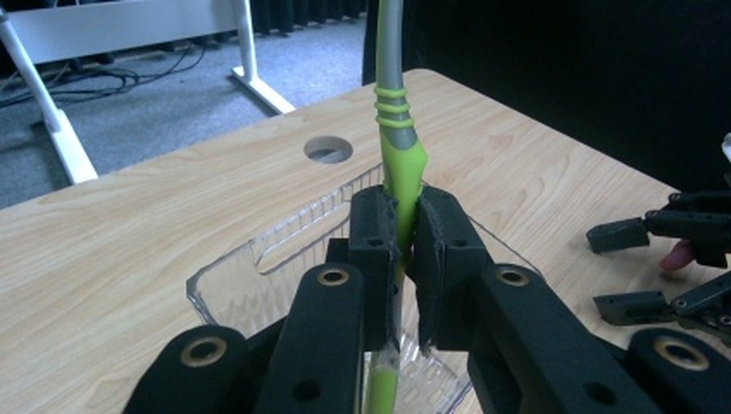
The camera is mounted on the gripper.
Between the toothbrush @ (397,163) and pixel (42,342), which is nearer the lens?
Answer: the toothbrush @ (397,163)
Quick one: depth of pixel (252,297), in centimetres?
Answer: 16 centimetres
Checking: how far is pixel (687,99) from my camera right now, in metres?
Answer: 0.90 metres
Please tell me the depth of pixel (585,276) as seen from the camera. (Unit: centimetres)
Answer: 29 centimetres
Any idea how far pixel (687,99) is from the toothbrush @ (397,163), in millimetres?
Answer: 1148 millimetres
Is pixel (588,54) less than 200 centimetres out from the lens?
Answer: yes
